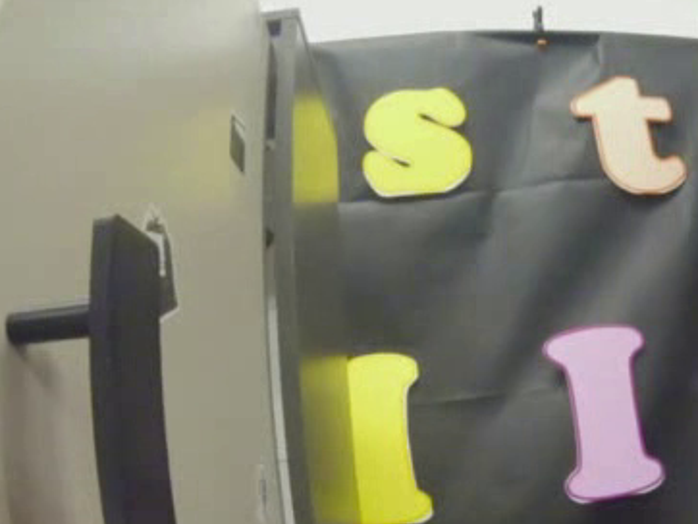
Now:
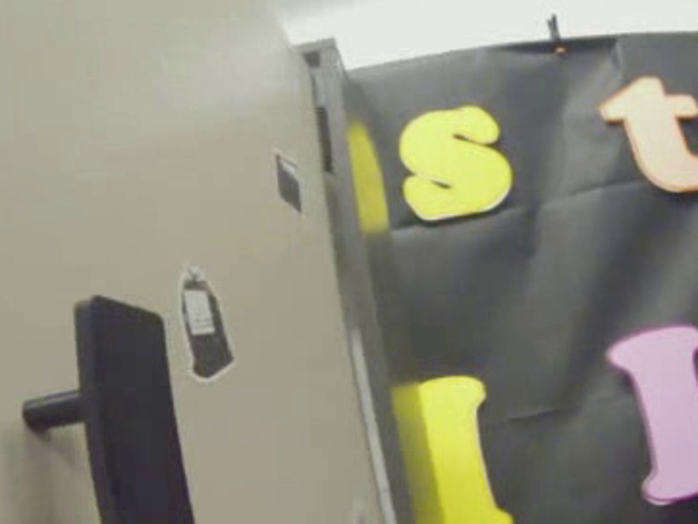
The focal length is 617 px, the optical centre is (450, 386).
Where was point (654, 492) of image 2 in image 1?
[576, 489]
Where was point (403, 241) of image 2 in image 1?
[352, 215]
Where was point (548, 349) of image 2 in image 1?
[487, 336]
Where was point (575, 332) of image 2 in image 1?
[516, 322]
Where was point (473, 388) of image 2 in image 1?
[406, 366]
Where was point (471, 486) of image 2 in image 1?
[392, 464]
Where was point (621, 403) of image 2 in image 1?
[553, 397]
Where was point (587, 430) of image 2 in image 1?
[516, 420]
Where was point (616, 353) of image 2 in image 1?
[553, 347]
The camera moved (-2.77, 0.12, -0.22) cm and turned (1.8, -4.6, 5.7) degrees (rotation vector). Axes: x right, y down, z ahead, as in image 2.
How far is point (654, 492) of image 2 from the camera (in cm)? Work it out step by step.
Match in image 1: (576, 489)
Lens distortion: too large to triangulate
Estimated depth ≈ 83.2 cm
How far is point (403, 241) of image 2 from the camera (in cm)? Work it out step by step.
Match in image 1: (352, 215)
Lens distortion: too large to triangulate
Estimated depth ≈ 92.7 cm
